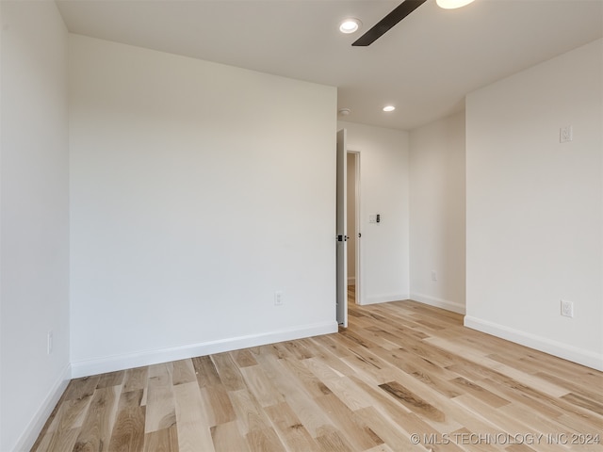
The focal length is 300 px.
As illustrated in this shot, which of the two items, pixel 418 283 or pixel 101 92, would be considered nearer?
pixel 101 92

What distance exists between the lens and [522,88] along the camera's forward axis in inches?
112

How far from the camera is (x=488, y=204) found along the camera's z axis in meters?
3.15

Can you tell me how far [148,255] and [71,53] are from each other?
1.61m

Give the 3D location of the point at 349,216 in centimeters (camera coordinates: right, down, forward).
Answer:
(88, -18, 562)

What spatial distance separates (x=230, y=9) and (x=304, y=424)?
2.60 metres

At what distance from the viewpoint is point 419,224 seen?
4504mm

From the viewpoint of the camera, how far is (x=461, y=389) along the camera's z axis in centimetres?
207

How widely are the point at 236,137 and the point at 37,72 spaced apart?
4.53 feet

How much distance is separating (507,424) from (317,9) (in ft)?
9.05

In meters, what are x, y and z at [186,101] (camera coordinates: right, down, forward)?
(-0.98, -1.06, 2.57)

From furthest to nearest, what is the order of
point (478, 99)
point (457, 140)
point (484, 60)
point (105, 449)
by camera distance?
point (457, 140), point (478, 99), point (484, 60), point (105, 449)

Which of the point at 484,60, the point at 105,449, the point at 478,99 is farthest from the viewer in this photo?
the point at 478,99

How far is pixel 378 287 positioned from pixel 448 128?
239 cm

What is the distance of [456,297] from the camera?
396 centimetres

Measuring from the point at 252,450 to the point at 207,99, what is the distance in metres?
2.56

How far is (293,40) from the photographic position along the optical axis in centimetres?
233

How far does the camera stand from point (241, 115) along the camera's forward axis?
2.77 meters

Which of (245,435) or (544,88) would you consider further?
(544,88)

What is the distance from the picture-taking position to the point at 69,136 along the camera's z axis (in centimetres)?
224

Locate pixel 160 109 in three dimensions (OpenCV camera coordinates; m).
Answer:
(-1.16, -0.96, 2.50)

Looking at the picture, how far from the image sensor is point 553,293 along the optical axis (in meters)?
2.64

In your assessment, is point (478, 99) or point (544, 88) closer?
point (544, 88)
